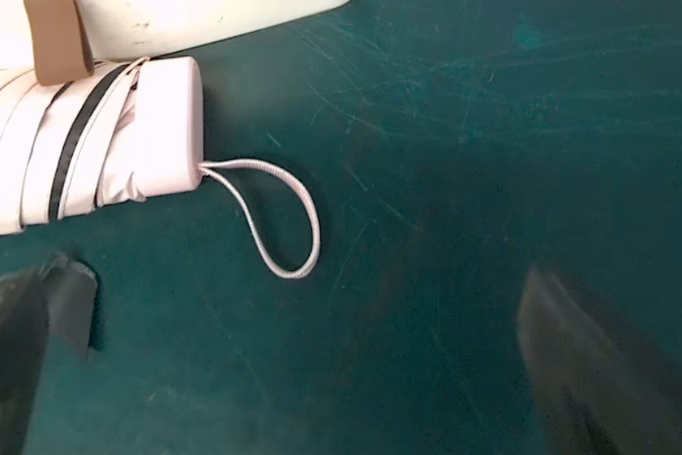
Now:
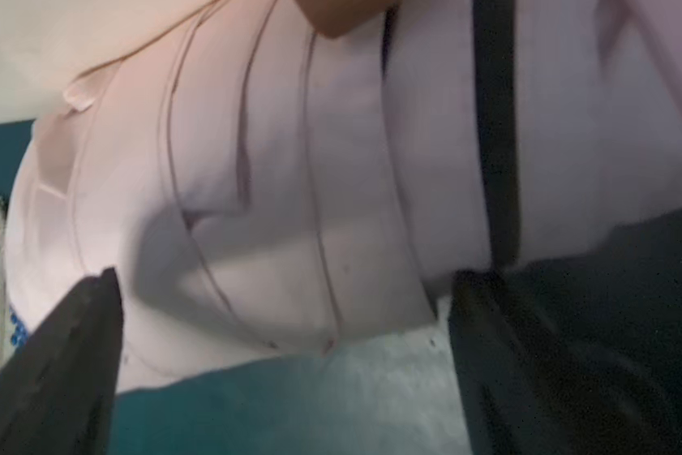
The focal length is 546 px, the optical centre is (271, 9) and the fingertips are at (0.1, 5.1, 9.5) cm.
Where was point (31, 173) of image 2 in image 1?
out of view
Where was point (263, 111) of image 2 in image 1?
out of view
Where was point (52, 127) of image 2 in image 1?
out of view
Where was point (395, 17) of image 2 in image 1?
[65, 88]
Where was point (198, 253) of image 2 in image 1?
out of view
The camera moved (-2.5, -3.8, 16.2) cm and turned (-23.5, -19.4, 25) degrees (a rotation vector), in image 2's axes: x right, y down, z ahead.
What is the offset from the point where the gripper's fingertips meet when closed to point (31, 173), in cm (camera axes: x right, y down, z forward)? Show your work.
Same point in image 1: out of view, so can't triangulate
Estimated depth ≈ 12.6 cm
Right of the camera ≈ -5.6 cm
Down from the camera ≈ 3.5 cm
Offset = (right, down, depth) - fingertips = (-5.6, 3.5, 12.6) - (0.1, 5.1, 9.5) = (-5.7, -1.6, 3.1) cm
Would closing now pinch that exact spot? no
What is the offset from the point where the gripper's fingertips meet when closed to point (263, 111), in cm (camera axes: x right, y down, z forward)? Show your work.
Same point in image 1: out of view, so can't triangulate
Estimated depth ≈ 9.8 cm
Right of the camera = (x - centre x) * depth / focal length = (263 - 271) * 9.8 / 546 = -0.1 cm
Down from the camera = (y - centre y) * depth / focal length = (111 - 9) * 9.8 / 546 = 1.8 cm
Offset = (right, down, depth) - fingertips = (-0.1, 1.8, 9.8) - (0.1, 5.1, 9.5) = (-0.2, -3.3, 0.3) cm
Would closing now pinch that exact spot? no
